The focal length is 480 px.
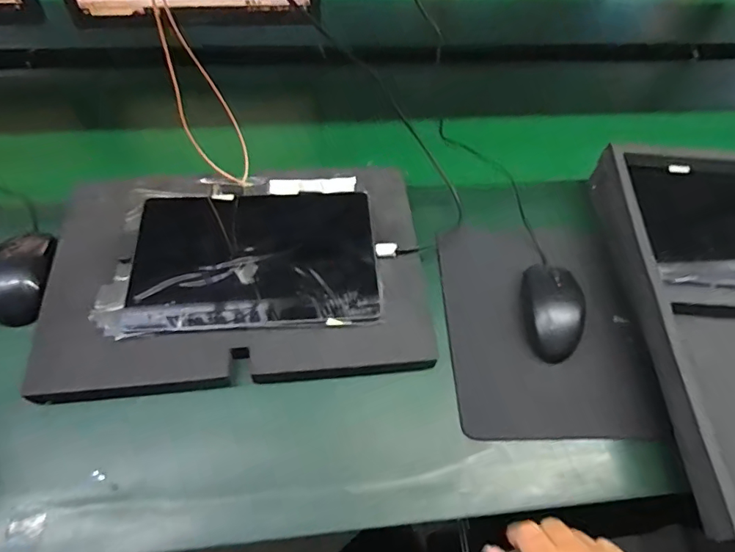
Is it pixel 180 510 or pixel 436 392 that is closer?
pixel 180 510

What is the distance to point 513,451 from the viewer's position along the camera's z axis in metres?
0.454

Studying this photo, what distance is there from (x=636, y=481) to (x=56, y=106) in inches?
35.52

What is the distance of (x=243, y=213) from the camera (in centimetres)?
53.3

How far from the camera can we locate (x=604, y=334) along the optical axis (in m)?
0.525

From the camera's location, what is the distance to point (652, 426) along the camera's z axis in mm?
466

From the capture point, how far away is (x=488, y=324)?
21.45 inches

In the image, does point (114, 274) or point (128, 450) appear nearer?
point (128, 450)

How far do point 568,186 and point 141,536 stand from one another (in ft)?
2.000

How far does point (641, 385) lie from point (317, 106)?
2.212ft

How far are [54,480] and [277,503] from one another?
0.194 meters

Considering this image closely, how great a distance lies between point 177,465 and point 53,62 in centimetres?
63.8

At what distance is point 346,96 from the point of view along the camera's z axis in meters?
0.863

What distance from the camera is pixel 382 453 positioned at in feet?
1.466

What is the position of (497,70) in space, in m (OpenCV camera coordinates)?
(0.236, -0.373, 0.867)

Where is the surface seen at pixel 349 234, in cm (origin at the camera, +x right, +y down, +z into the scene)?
(-2.0, -4.6, 53.3)

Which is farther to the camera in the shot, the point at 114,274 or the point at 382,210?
the point at 382,210

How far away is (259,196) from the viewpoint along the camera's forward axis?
54.9 centimetres

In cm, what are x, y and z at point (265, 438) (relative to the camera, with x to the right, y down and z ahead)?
(-9.6, 15.3, 45.1)

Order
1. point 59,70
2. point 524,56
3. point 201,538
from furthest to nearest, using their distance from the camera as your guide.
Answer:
1. point 524,56
2. point 59,70
3. point 201,538

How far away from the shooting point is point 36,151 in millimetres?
613

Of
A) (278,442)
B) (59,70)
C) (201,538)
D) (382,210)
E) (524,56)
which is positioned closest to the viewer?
(201,538)

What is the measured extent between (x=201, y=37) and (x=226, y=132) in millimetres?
195
